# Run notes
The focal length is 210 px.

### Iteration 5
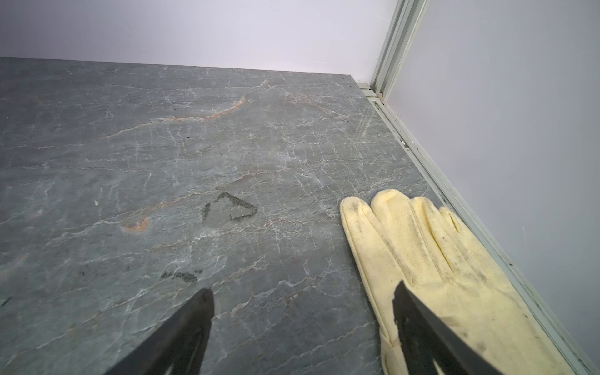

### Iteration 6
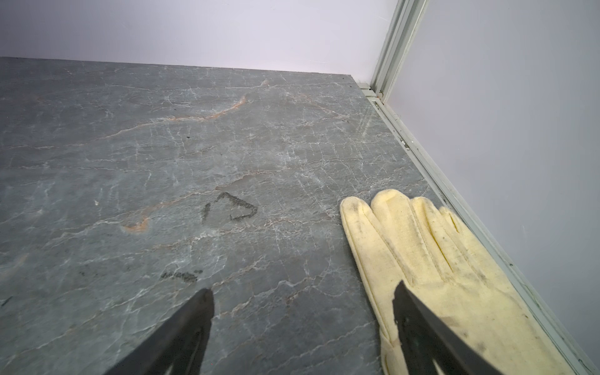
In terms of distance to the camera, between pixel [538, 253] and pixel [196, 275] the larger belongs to pixel [538, 253].
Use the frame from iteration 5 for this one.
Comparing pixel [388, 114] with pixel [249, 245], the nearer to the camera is pixel [249, 245].
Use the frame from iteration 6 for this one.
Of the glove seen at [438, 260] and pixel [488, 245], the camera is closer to the glove seen at [438, 260].
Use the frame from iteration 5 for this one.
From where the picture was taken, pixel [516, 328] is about 15.8 cm away.
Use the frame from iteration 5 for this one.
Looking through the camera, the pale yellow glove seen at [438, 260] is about 18.2 cm away.
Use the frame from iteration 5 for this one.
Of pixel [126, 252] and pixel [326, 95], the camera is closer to pixel [126, 252].
